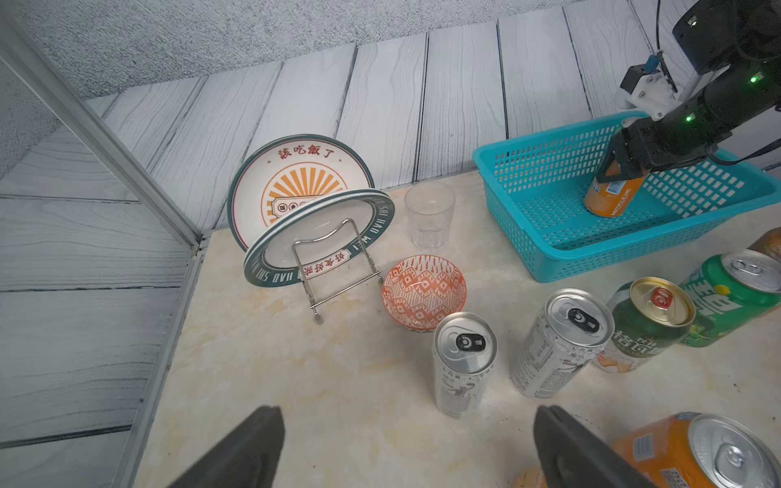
[request] Are my fingertips within 35 cm of the orange can near column 692, row 449? Reply YES or NO.
[reply] YES.
[request] lateral offset of the patterned orange bowl near column 424, row 287 from the gripper fingers?
[reply] 3.8 cm right.
[request] With respect to the gripper, is the white can near column 465, row 339 located on the left or on the right?
[reply] Right.
[request] The patterned orange bowl near column 424, row 287 — how far ahead of the fingertips along the approach axis?
[reply] 29.2 cm.
[request] Forward distance along the approach axis, fingertips to the white can near column 465, row 339?
[reply] 11.6 cm.
